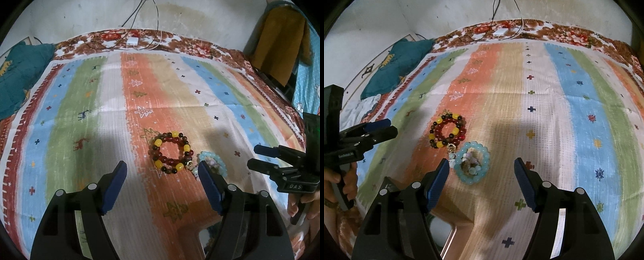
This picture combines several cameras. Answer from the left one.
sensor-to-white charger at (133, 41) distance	59.0 cm
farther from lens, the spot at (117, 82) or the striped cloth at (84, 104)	the spot at (117, 82)
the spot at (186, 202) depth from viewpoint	17.4 cm
